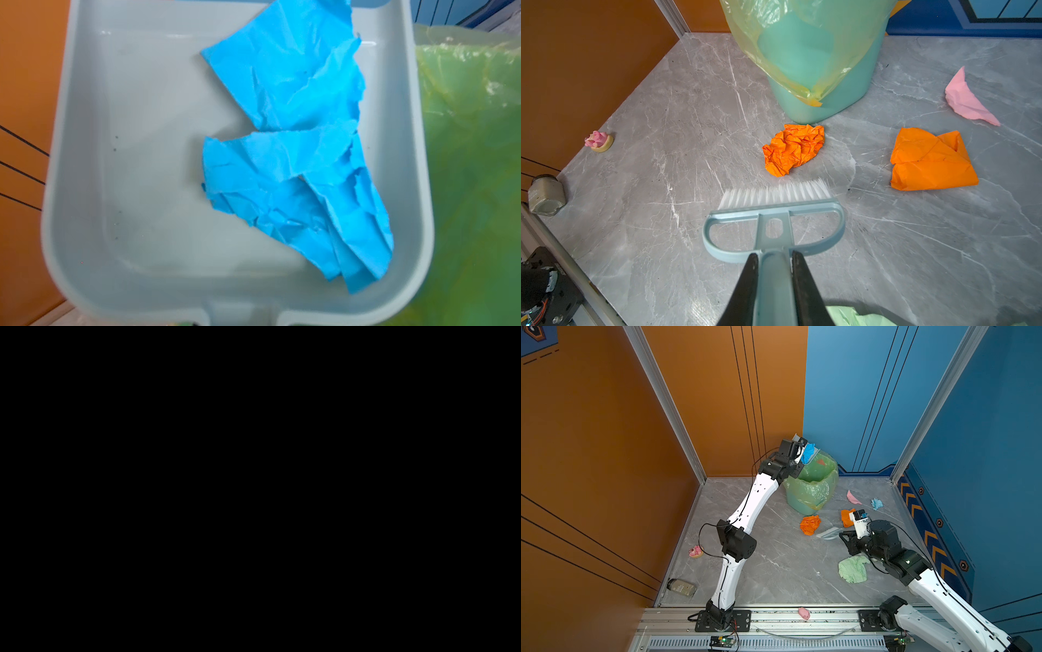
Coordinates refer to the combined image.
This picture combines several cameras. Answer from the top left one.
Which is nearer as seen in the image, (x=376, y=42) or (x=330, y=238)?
(x=330, y=238)

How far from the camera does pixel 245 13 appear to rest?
11.2cm

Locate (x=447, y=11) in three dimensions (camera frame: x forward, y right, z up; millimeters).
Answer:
(465, 310, 234)

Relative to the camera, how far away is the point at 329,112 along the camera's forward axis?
0.346 feet

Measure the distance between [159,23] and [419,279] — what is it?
129 millimetres

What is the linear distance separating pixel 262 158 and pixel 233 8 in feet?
0.209

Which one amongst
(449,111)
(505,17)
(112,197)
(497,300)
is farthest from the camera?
(505,17)

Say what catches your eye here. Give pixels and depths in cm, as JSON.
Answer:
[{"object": "bright blue paper scrap", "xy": [300, 105], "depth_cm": 10.3}, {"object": "grey dustpan", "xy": [160, 145], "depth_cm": 10.4}]

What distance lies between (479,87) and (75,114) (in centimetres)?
22.4

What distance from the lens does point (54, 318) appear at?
0.445 metres

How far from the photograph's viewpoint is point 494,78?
0.168m

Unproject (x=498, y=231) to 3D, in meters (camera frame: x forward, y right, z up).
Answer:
(0.169, 0.145, -0.040)

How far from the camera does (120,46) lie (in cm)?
10.4

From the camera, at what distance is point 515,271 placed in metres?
0.155

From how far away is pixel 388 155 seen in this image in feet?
0.354

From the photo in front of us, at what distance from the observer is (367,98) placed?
0.380 ft

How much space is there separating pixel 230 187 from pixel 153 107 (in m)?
0.046
